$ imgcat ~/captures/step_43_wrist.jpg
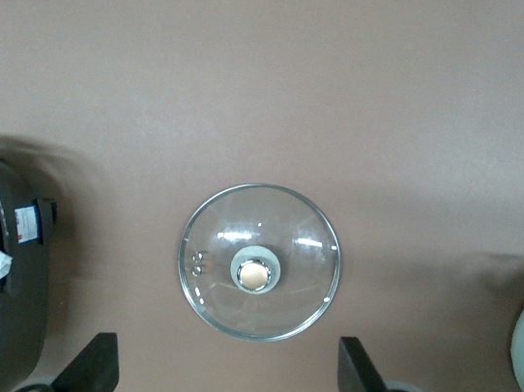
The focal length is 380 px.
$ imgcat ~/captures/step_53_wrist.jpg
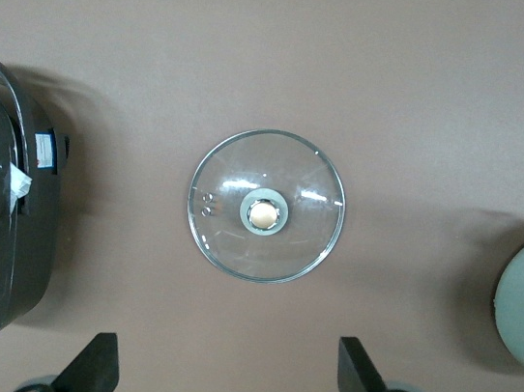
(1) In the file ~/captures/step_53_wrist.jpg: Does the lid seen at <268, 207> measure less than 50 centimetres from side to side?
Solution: Yep.
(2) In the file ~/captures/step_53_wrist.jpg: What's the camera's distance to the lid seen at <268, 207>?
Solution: 52.9 centimetres.
